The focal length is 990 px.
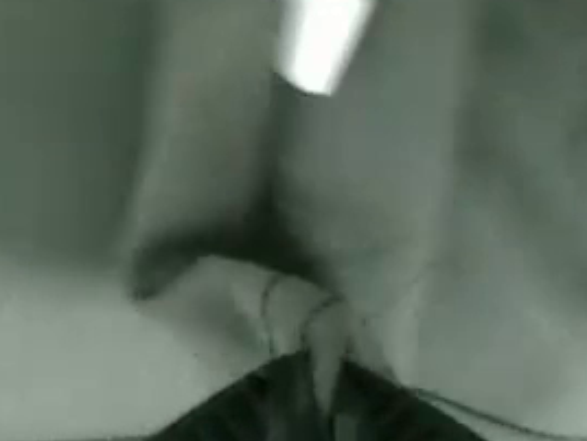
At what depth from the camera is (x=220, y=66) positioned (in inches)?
5.00

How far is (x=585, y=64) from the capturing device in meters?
0.13

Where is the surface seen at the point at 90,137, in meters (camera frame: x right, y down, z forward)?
(-0.026, -0.011, 0.130)

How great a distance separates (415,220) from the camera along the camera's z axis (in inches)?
5.40

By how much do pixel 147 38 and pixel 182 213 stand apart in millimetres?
24

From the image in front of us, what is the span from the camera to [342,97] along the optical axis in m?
0.13

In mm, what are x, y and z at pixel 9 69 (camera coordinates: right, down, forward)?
(-35, -19, 126)

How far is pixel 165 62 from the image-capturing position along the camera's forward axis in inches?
4.99

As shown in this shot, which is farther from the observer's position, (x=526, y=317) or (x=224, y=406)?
(x=526, y=317)

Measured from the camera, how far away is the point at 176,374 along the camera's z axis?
145 mm

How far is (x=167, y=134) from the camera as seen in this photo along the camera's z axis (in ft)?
0.43

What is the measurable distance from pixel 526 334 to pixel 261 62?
57mm

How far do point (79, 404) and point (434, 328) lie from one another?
0.05m

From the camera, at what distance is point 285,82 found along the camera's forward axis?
12.9 centimetres

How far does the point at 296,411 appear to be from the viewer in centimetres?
11.9

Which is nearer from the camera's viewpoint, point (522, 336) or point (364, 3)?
point (364, 3)

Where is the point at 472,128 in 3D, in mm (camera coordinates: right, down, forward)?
(24, -13, 134)

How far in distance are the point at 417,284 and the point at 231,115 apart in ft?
0.12

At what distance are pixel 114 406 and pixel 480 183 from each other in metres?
0.06

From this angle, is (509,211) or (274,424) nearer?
(274,424)
